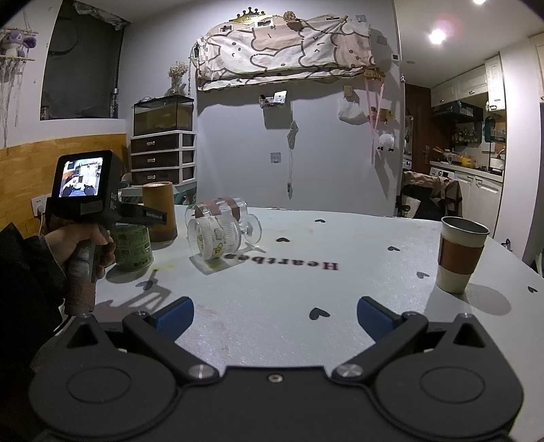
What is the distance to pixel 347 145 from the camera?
1.217 metres

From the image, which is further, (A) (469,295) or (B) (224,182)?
(B) (224,182)

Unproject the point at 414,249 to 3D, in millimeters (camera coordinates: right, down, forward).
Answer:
(290, 28, 483)

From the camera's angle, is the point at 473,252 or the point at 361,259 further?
the point at 361,259

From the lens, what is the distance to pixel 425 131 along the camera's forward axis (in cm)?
283.3

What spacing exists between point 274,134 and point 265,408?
53.24 inches

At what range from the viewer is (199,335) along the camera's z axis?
25.5 centimetres

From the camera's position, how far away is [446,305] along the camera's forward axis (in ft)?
0.961

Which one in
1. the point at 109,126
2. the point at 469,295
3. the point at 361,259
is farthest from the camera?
the point at 109,126

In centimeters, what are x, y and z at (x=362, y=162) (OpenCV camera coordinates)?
(44.5, -38.9, 123.1)

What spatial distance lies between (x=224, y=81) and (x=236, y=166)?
495 mm

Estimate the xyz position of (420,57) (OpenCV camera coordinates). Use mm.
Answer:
(1420, -1777, 1736)

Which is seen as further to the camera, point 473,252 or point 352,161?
point 352,161

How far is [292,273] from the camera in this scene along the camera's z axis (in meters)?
0.395

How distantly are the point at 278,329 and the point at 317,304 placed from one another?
70 millimetres

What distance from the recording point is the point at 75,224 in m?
0.215

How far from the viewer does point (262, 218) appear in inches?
26.35

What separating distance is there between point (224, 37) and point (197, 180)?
2.901ft

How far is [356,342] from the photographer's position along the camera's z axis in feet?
0.810

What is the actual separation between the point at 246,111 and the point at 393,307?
125.8 centimetres

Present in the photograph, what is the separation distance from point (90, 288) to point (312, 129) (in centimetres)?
124.0

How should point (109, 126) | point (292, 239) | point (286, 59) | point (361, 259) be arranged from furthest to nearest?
point (109, 126) > point (286, 59) > point (292, 239) > point (361, 259)

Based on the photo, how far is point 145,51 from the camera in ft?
3.850
